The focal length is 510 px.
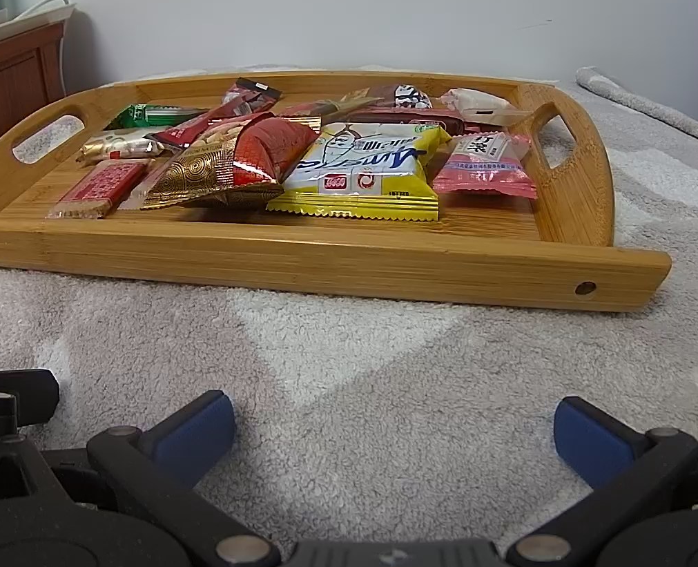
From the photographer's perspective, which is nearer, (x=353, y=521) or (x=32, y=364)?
(x=353, y=521)

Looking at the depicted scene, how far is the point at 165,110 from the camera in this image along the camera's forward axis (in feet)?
1.03

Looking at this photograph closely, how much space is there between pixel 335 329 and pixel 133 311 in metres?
0.09

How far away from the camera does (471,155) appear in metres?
0.23

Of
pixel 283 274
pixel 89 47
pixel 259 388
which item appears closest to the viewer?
pixel 259 388

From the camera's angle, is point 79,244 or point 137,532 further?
point 79,244

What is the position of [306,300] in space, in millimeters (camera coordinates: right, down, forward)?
(-16, 6, 197)

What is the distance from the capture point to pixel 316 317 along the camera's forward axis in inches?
7.50

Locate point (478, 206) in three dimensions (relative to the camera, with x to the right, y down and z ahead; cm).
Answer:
(5.9, -3.5, 23.1)

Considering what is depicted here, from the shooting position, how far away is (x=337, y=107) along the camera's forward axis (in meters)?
0.30

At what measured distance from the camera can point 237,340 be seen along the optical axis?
185 mm

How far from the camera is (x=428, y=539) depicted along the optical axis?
0.12 metres

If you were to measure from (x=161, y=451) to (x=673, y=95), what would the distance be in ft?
2.49

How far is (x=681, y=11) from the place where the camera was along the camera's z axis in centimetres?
51.7

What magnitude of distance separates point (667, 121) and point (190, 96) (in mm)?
450

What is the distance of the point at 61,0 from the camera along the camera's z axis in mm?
635

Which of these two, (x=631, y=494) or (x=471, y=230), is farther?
(x=471, y=230)

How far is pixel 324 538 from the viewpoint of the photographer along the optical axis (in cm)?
12.6

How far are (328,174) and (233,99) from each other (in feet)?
0.46

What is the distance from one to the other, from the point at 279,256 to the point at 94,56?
0.73 metres

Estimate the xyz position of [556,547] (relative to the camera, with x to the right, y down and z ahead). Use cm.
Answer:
(2.6, 3.4, 5.6)

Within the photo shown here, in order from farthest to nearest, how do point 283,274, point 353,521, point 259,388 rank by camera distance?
point 283,274 → point 259,388 → point 353,521

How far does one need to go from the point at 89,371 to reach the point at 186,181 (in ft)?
0.29
